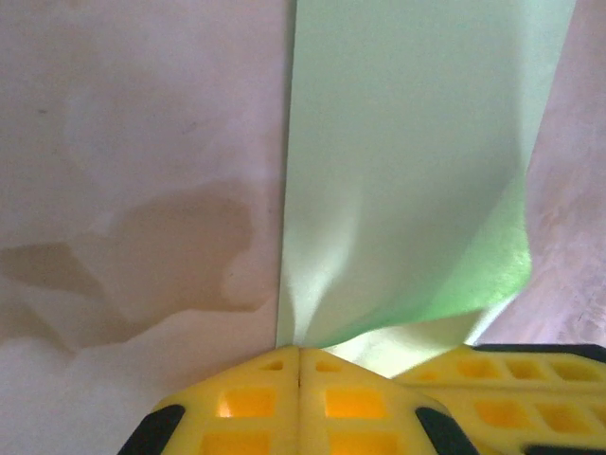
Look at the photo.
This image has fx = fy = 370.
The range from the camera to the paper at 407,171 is 9.3 cm.
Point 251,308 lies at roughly 8.1 cm from the camera.
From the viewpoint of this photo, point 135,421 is 7.4 cm away.
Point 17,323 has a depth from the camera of 5.6 cm.
